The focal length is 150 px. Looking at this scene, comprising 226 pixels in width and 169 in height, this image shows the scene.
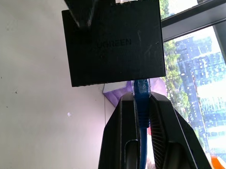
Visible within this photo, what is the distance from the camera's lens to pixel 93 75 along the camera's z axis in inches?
3.40

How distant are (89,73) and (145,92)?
3.4 centimetres

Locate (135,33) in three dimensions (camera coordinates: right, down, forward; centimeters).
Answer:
(1.3, -2.9, 8.6)

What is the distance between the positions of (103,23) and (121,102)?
0.045 m

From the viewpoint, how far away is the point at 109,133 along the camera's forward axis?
6.5 cm

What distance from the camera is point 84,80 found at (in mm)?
86

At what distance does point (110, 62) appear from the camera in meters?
0.087

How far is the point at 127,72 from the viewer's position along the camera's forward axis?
0.283 ft

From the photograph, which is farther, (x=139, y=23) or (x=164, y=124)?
(x=139, y=23)

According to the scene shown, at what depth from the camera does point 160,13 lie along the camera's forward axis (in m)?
0.085

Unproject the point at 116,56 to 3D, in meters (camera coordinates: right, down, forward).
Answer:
(0.002, -0.016, 0.087)

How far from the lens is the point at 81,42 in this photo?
85 millimetres

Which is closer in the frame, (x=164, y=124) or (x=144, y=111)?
(x=164, y=124)

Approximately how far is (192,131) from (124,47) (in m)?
0.054

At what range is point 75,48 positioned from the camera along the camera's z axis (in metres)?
0.085

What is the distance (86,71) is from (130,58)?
0.026 m

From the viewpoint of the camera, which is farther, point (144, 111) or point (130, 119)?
point (144, 111)
